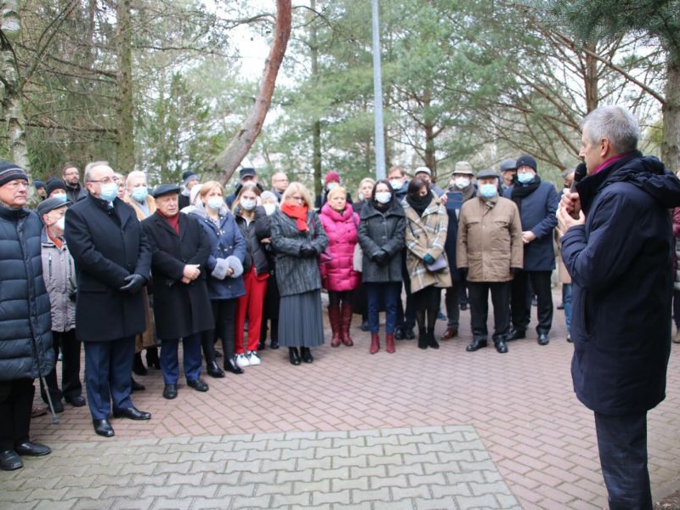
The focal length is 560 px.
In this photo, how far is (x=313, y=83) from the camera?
18686 millimetres

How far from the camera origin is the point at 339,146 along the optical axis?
66.2 ft

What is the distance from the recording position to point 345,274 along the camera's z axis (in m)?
7.27

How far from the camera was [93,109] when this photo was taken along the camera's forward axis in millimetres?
9487

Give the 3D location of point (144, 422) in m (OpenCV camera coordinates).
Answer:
(-1.70, 1.45, 4.95)

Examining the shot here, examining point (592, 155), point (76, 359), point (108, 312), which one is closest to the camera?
point (592, 155)

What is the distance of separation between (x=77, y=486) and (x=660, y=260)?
379 centimetres

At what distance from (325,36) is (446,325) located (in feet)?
39.7

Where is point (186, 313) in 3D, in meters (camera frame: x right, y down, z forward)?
(-1.50, 0.57, 5.54)

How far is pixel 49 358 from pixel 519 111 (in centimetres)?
1288

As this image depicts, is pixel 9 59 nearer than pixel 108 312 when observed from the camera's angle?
No

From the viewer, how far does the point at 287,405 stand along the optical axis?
523 cm

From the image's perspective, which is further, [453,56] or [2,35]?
[453,56]

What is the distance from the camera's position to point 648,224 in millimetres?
2539

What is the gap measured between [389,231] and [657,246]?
4.56 m

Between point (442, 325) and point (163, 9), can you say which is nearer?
point (442, 325)

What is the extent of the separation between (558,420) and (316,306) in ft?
10.0

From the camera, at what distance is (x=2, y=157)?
9.05 metres

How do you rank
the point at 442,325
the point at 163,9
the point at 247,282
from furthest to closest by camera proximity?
1. the point at 163,9
2. the point at 442,325
3. the point at 247,282

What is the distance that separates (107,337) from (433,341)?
4033 millimetres

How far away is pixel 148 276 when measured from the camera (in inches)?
197

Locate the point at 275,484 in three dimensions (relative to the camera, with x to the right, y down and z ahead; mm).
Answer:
(-420, 1502, 3708)

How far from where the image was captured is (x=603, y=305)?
8.75 feet
